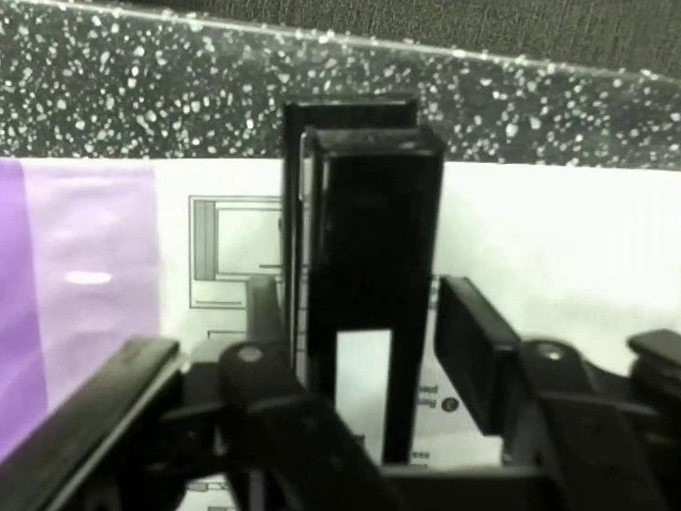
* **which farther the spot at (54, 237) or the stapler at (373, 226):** spot at (54, 237)
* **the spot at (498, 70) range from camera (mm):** 190
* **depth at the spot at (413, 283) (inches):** 5.8
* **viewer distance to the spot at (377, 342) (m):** 0.155
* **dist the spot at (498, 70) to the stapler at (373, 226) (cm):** 7.5
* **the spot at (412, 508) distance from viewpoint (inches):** 3.5
